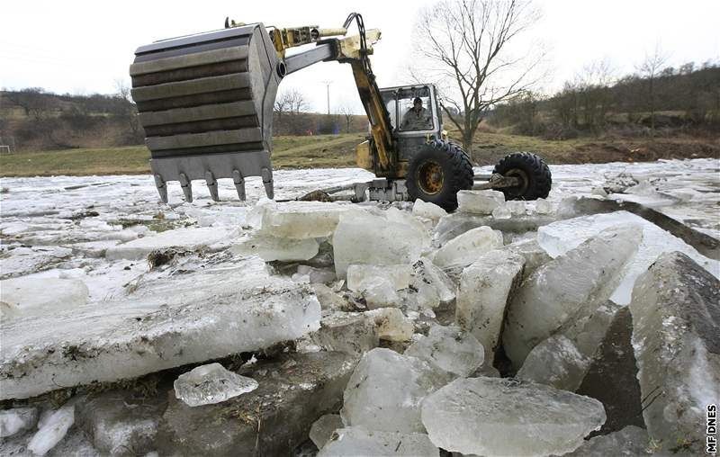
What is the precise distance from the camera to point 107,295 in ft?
6.50

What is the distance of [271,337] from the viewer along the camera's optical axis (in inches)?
41.5

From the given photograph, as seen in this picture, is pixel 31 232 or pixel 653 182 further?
pixel 653 182

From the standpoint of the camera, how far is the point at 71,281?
186 centimetres

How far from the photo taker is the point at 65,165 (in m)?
24.6

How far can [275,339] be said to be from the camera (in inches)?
41.8

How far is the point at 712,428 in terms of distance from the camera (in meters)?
0.67

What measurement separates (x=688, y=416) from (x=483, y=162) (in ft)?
60.9

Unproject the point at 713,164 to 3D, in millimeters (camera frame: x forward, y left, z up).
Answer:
(13438, -12291, 2239)

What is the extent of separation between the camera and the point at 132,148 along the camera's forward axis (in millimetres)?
31531

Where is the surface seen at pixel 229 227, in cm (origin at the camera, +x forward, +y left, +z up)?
(345, 117, 1)

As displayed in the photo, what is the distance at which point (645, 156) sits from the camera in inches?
721

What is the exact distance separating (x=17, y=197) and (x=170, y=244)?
715cm

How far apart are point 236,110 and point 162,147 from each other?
0.66m

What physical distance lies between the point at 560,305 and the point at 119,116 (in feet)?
192

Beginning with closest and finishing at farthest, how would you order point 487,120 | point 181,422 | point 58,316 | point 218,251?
point 181,422, point 58,316, point 218,251, point 487,120

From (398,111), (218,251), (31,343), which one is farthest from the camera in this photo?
(398,111)

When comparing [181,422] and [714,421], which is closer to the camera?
[714,421]

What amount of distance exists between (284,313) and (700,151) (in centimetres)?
2594

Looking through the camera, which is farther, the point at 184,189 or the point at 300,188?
the point at 300,188

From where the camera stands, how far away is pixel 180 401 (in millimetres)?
917

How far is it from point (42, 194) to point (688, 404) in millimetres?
10261

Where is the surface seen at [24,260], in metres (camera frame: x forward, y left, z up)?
(2.64, 2.29, -0.22)
